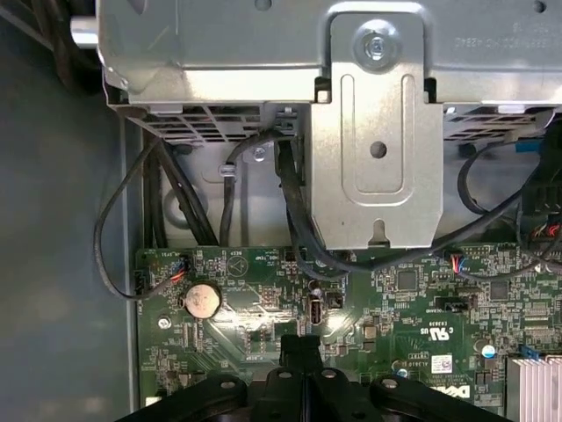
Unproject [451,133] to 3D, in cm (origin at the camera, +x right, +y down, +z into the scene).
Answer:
(9.4, -4.4, 18.8)

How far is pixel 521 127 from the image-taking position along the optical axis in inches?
6.82

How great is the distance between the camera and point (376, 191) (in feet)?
0.411

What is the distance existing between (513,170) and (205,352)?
8.90 inches

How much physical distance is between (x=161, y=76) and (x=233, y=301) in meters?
0.132

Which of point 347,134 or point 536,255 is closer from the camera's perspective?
point 347,134

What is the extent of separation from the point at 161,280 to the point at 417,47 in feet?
0.575

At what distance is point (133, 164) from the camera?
18.2 cm

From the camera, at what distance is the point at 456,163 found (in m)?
0.223

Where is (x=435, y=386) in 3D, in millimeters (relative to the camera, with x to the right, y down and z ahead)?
(97, 106, 214)

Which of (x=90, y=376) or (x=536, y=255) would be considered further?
(x=536, y=255)

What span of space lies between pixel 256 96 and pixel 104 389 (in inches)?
6.14

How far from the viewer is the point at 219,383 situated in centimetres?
10.4

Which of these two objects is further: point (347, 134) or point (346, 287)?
point (346, 287)

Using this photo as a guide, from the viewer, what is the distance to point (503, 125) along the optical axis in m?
0.171

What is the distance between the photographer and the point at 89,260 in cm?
15.7

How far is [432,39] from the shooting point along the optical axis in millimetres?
125

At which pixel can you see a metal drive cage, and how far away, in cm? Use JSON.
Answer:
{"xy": [378, 149], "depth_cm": 12.6}

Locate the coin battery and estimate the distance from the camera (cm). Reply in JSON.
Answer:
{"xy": [200, 301], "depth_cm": 20.1}
